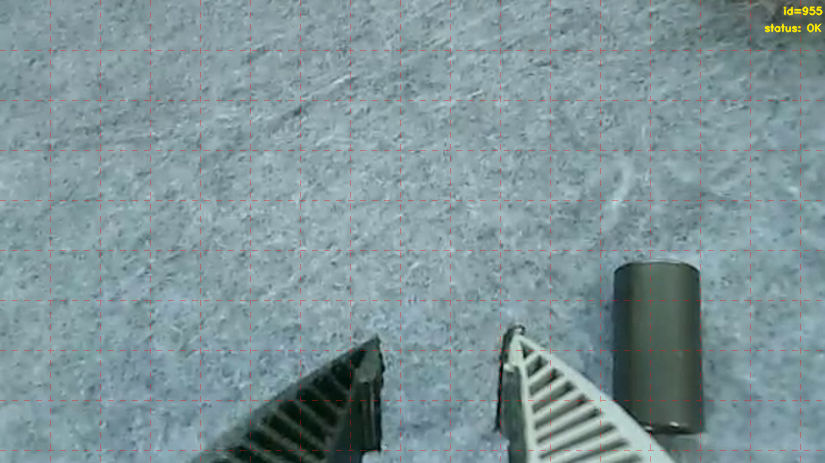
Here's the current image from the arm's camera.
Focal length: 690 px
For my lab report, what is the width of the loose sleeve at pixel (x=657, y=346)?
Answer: 0.017m
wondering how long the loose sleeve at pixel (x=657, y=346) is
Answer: 0.034m
